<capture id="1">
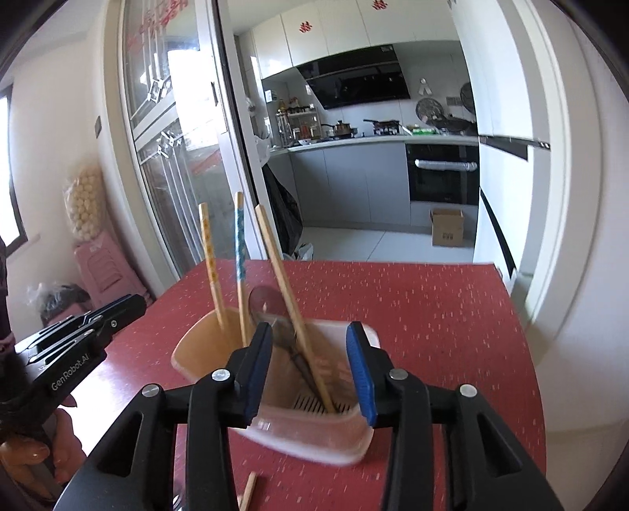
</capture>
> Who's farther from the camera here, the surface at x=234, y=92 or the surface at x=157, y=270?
surface at x=157, y=270
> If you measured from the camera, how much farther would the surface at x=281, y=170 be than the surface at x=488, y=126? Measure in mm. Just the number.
1433
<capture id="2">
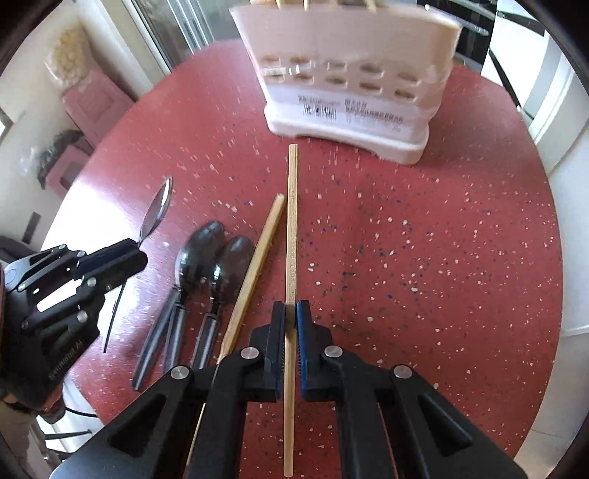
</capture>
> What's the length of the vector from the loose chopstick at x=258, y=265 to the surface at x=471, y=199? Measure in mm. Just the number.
190
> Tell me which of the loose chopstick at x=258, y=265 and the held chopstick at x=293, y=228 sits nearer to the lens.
held chopstick
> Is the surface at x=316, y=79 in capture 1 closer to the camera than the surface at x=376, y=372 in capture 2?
no
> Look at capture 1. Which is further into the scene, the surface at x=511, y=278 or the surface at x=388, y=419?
surface at x=511, y=278
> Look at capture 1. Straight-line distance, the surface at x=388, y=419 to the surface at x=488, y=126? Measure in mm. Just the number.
1007
